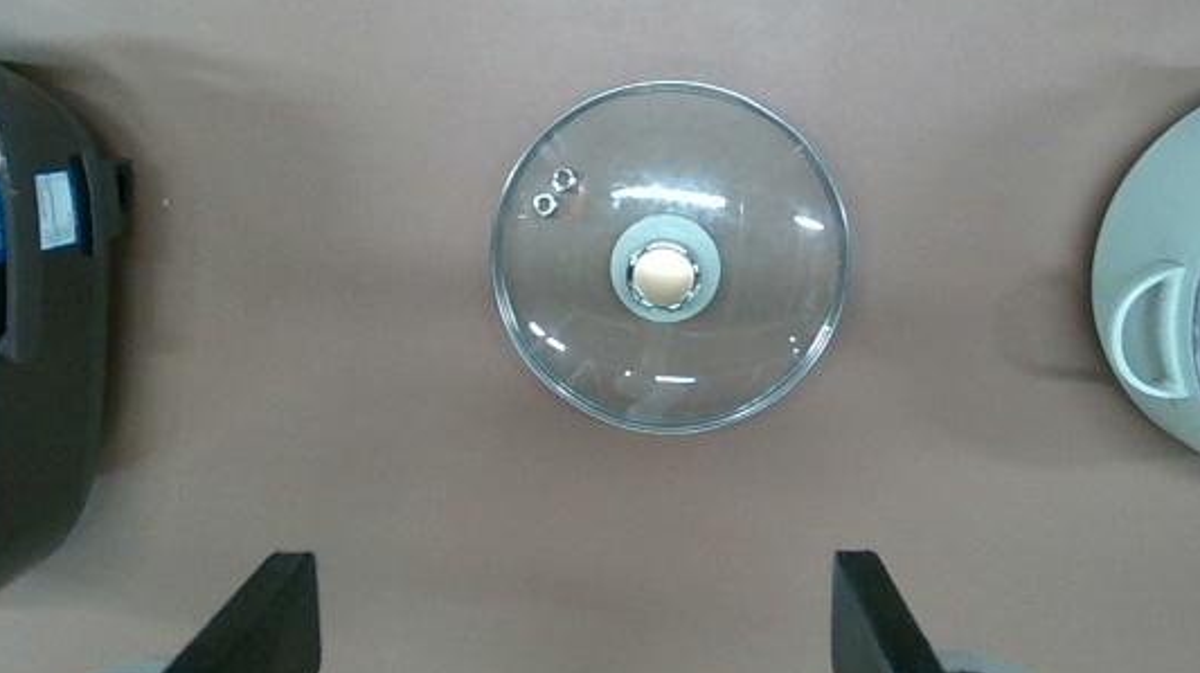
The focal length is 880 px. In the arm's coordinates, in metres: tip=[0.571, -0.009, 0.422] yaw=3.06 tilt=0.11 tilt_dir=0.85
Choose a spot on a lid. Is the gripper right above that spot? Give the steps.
Lid: pixel (674, 244)
Going straight down, the gripper lands at: (657, 227)
Offset right in the image ≈ 0.011 m
Offset up in the image ≈ -0.009 m
Image right, in the arm's axes = (cos(yaw), sin(yaw)) = (cos(3.06), sin(3.06)) = (-0.997, 0.082)
Image up, in the arm's axes = (-sin(yaw), cos(yaw)) = (-0.082, -0.997)
Move = offset right * image right + offset up * image up = 0.011 * (-0.997, 0.082) + (-0.009) * (-0.082, -0.997) = (-0.010, 0.010) m
New position = tip + move = (0.571, -0.009) + (-0.010, 0.010) = (0.561, 0.001) m
Length of the move = sqrt((-0.010)^2 + 0.010^2) = 0.014 m
Lined up (within 0.02 m)? 0.014 < 0.02, so yes
